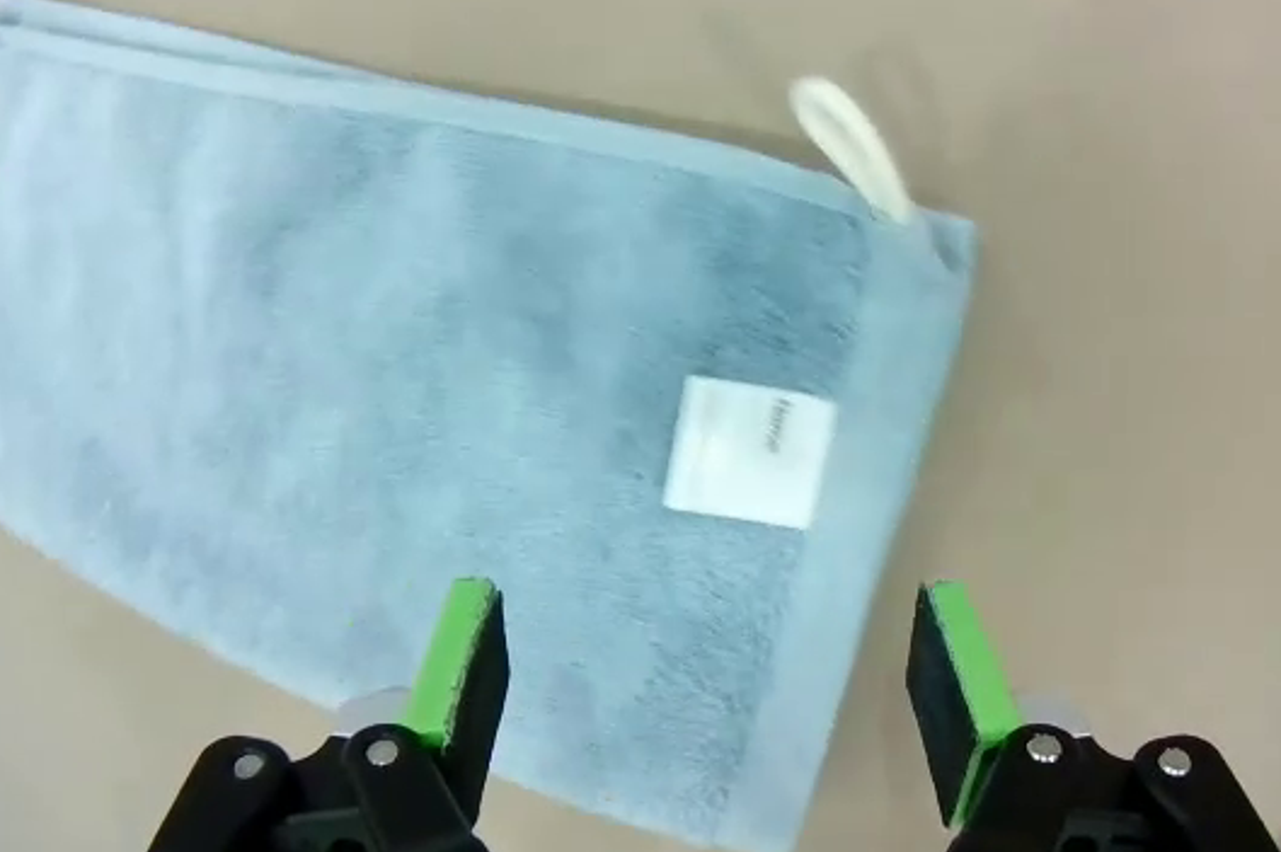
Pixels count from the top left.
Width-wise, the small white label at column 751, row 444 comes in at 35 millimeters.
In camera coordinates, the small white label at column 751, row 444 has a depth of 204 millimeters.
